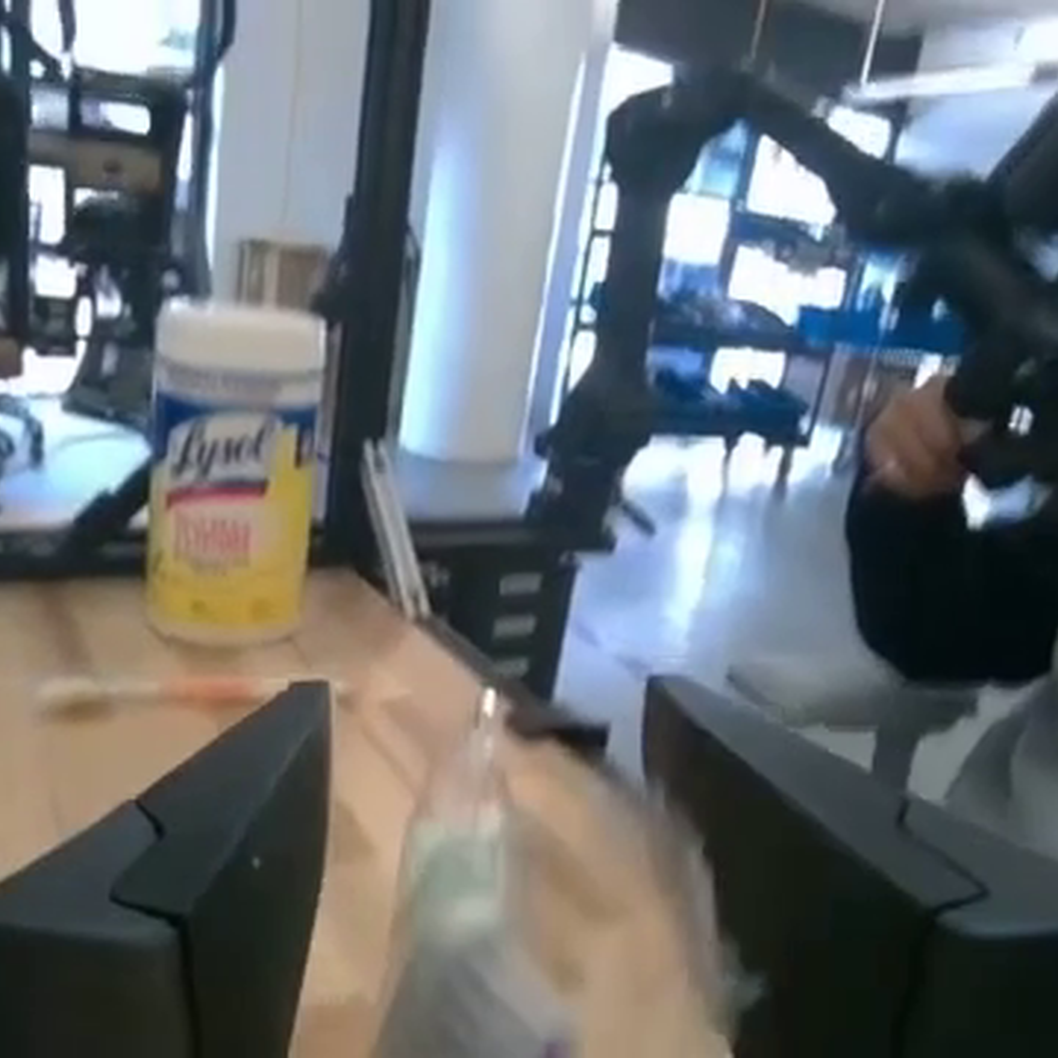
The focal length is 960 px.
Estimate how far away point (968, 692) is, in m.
0.871
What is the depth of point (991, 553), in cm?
71.7
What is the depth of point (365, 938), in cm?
37.7
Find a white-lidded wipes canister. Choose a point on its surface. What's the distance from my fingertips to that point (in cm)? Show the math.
Where the fingertips would meet: at (499, 704), depth ≈ 11.0 cm
White-lidded wipes canister: at (239, 351), depth ≈ 56.7 cm
Ahead = object depth - fingertip depth = 56.7 - 11.0 = 45.7 cm
Right of the fingertips ≈ -11.3 cm
Down from the fingertips ≈ -13.0 cm
Straight-line distance = sqrt(ahead^2 + right^2 + down^2) = sqrt(45.7^2 + (-11.3)^2 + (-13.0)^2) = 48.8 cm
